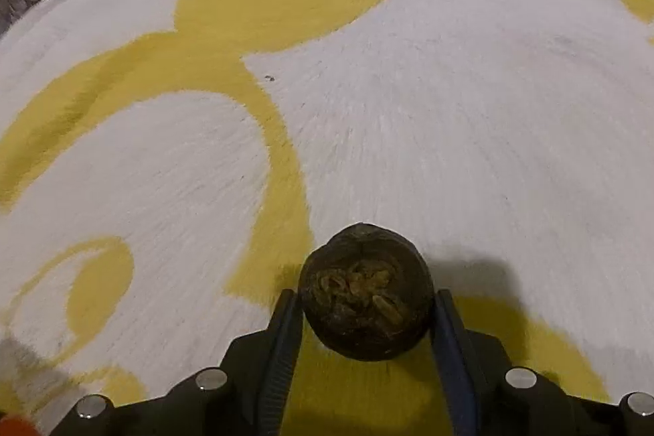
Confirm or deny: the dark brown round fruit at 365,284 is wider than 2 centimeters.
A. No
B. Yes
B
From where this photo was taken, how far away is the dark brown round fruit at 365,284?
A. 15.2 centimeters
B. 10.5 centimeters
B
